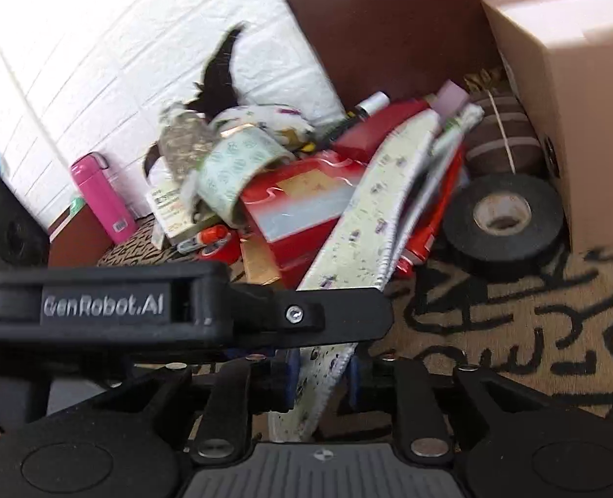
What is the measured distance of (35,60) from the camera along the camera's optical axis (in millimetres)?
547

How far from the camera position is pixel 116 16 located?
17.62 inches

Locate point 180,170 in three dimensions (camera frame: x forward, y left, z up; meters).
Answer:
(0.340, 0.124, 0.077)

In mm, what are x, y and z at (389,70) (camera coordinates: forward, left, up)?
(390, -96, 212)

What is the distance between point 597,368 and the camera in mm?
117

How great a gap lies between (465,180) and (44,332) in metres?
0.253

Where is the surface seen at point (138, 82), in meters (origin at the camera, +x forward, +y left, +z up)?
(0.523, 0.284, 0.279)

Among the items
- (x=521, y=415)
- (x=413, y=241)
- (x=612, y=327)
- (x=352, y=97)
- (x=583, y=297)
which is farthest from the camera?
(x=352, y=97)

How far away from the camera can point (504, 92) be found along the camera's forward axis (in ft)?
0.990

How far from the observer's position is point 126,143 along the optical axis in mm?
622

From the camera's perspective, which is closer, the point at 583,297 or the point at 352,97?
the point at 583,297

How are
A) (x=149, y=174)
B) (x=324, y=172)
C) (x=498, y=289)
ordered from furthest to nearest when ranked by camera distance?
(x=149, y=174)
(x=324, y=172)
(x=498, y=289)

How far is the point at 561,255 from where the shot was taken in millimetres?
173

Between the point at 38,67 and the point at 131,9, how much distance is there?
0.329 metres

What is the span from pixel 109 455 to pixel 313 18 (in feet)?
1.485

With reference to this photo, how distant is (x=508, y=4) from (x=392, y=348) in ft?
1.170

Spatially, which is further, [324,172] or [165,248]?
[165,248]

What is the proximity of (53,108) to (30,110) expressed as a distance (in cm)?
10.9

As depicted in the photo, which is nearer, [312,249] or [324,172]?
[312,249]

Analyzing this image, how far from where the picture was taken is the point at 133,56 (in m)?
0.492

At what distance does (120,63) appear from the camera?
508mm

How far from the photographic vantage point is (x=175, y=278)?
0.064 m

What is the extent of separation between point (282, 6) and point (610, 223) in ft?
1.391
